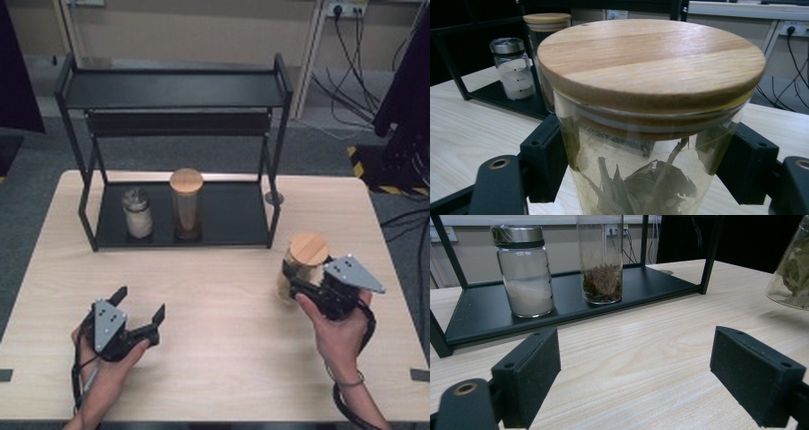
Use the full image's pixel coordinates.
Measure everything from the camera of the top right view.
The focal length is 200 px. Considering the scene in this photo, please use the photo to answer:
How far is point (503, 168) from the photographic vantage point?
61 mm

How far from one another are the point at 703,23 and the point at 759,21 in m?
0.327

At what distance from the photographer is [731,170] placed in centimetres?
7.8

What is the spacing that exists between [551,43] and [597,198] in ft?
0.188

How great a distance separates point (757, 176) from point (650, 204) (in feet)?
0.136

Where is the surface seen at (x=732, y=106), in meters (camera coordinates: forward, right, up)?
(0.047, 0.028, 0.000)

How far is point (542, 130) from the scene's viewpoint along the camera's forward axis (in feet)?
0.253

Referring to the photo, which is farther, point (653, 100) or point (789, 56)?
point (789, 56)

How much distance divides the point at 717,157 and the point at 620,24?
6.8 centimetres

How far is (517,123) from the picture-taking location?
13.20 inches

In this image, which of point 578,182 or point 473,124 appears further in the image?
point 473,124

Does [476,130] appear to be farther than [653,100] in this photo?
Yes

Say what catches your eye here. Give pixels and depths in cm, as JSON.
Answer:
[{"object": "round wooden lid", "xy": [651, 57], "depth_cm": 5.7}]

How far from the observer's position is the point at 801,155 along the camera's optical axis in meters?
0.281

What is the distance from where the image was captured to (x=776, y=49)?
4.012 ft

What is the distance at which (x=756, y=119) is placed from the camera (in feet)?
1.173

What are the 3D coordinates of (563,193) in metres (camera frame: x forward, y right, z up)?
(0.224, -0.064, -0.100)

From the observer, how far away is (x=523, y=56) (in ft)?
1.179
